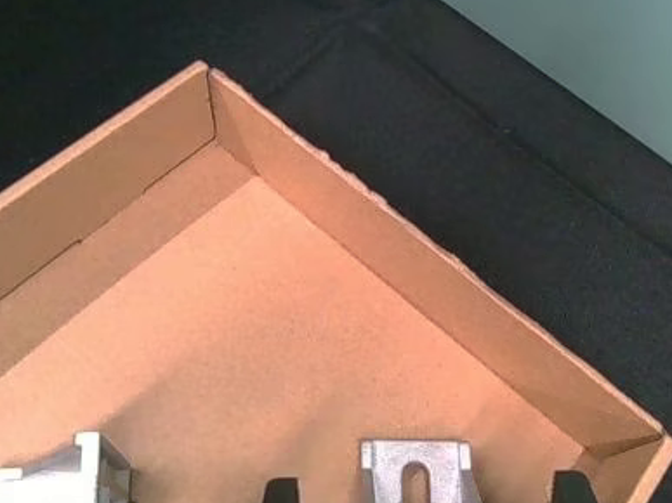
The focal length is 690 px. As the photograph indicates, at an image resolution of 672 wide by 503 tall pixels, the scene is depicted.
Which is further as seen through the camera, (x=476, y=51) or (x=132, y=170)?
(x=476, y=51)

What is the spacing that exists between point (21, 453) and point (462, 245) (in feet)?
0.55

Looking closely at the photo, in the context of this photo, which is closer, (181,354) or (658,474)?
(658,474)

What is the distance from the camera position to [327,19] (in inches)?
12.33

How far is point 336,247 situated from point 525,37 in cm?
49.0

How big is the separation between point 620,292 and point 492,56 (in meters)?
0.12

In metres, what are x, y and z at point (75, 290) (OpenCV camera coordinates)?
(-0.089, 0.014, 0.239)

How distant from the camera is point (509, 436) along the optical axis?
0.23 m

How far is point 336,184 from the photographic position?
232 millimetres

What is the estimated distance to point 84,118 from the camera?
27.6 centimetres

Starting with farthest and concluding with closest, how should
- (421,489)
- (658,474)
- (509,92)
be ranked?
(509,92) → (421,489) → (658,474)

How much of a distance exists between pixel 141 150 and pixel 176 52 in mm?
73

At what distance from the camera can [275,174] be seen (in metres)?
0.26

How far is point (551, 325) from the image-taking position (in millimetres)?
254

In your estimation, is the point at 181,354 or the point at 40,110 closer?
the point at 181,354

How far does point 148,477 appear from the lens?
0.21 meters

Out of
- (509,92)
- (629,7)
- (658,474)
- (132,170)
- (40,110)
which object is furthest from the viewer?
(629,7)

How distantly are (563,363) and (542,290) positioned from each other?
0.185ft

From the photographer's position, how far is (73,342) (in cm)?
23.1

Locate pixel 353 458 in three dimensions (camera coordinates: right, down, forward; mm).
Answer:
(6, 68, 222)

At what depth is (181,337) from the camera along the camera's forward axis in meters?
0.23

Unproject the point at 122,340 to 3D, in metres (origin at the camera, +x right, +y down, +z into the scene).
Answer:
(-0.071, 0.030, 0.233)

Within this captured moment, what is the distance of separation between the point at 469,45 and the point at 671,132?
1.263ft
